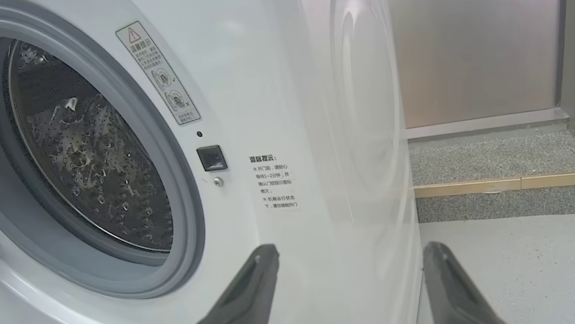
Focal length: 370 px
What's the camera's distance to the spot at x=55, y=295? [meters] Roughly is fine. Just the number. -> 0.56
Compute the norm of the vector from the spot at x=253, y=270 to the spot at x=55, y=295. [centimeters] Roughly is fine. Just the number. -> 59
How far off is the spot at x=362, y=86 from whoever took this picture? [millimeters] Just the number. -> 426
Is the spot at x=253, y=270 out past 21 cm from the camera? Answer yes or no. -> no
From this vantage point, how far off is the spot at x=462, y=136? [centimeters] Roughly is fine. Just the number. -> 115
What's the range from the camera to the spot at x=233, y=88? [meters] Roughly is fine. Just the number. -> 0.29
